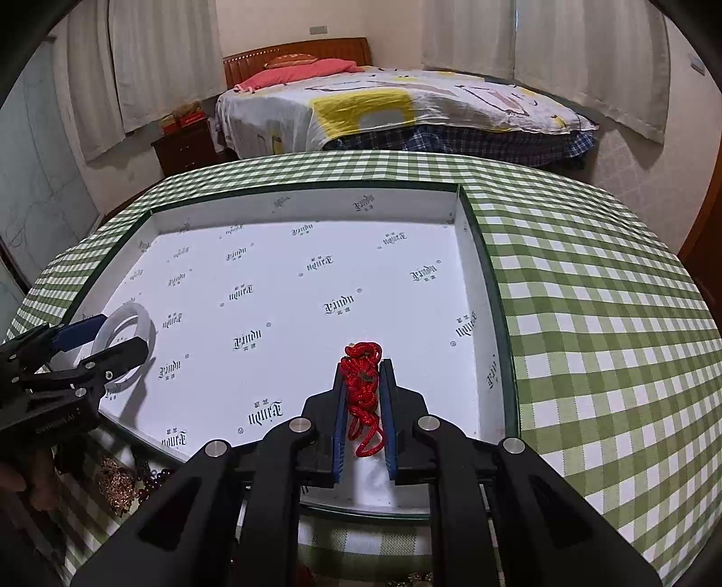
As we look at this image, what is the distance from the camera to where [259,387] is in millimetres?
132

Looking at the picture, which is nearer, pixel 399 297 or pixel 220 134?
pixel 399 297

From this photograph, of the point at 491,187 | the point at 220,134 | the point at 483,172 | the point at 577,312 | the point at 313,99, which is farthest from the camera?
the point at 220,134

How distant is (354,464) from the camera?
105 mm

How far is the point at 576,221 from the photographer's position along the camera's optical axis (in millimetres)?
223

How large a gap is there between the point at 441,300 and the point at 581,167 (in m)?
1.59

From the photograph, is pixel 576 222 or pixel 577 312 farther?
pixel 576 222

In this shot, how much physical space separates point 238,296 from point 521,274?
0.20 metres

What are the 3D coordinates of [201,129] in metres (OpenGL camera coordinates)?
(-1.185, 1.255, -1.459)

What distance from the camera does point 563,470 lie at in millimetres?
88

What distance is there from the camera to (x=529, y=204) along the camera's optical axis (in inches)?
9.71

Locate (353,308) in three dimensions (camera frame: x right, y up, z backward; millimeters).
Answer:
(-7, -4, -162)

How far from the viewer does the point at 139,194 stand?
1.70m

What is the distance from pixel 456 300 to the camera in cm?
16.0

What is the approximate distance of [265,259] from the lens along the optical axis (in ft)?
0.65

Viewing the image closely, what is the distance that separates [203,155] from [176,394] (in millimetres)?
2179

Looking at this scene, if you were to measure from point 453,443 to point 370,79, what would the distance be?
3.445ft
